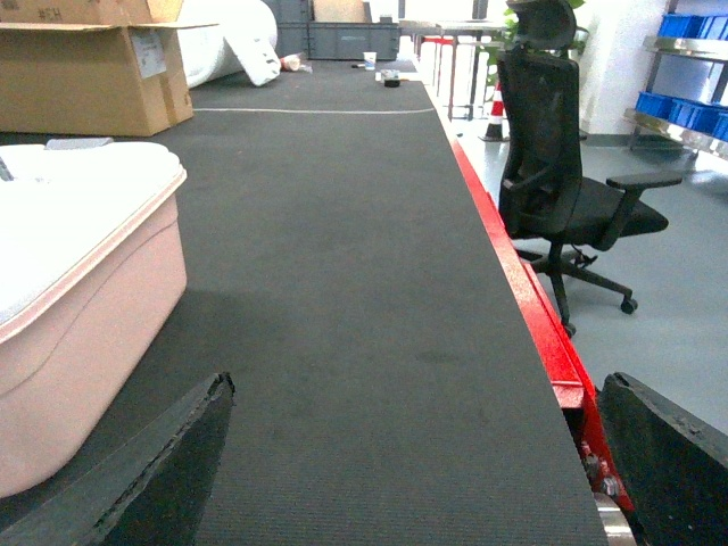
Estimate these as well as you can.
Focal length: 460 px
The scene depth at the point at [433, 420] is 37 centimeters.
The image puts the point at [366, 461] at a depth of 34 centimeters.
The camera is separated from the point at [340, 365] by 43 centimeters.
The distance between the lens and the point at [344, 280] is 56 centimeters.
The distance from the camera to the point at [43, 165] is 42 centimeters.
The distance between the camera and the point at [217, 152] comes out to 104 centimeters.
